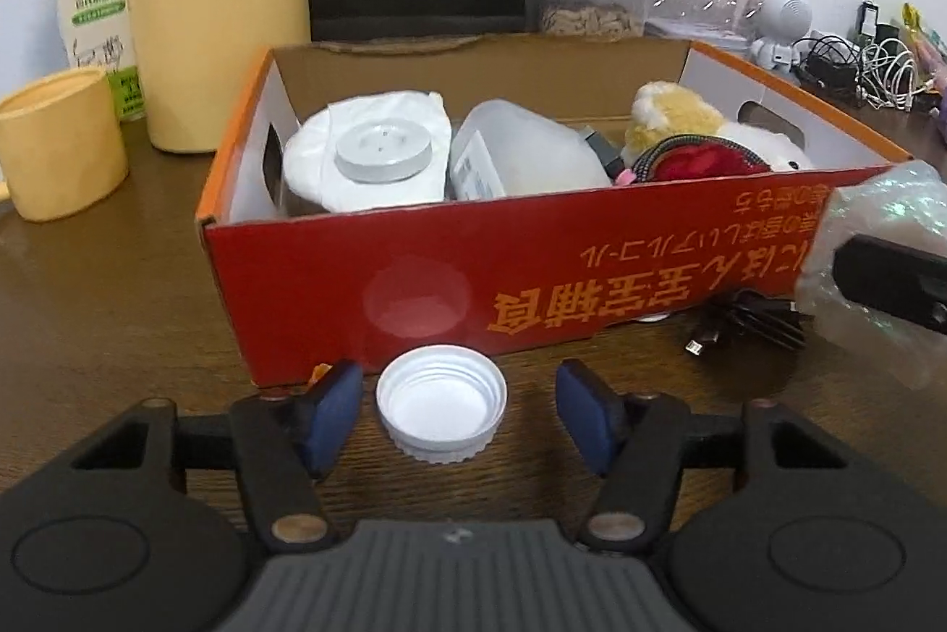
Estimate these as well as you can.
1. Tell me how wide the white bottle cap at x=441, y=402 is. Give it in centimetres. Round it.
Approx. 4 cm
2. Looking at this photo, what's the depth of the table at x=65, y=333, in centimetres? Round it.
Approx. 20 cm
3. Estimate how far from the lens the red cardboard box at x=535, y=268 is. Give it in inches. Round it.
Approx. 7 in
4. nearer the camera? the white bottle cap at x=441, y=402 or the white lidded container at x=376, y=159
The white bottle cap
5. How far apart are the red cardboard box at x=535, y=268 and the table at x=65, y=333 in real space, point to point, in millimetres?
Approx. 210 mm
